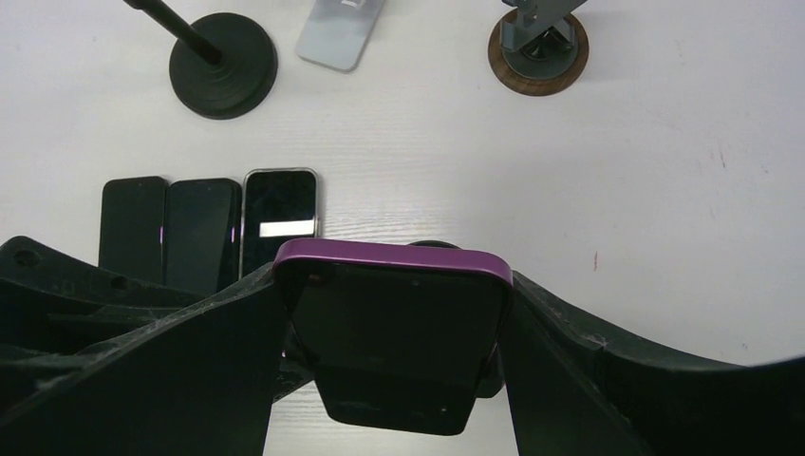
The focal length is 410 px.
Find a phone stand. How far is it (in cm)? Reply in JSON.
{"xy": [529, 70], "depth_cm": 38.2}
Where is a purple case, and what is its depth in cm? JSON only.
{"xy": [412, 256], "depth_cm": 11.2}
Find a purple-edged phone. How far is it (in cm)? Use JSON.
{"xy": [398, 308], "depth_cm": 12.3}
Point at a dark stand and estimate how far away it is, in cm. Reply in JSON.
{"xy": [225, 54], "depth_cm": 40.8}
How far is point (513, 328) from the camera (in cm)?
12.0
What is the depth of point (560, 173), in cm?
37.7
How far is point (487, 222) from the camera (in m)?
0.377
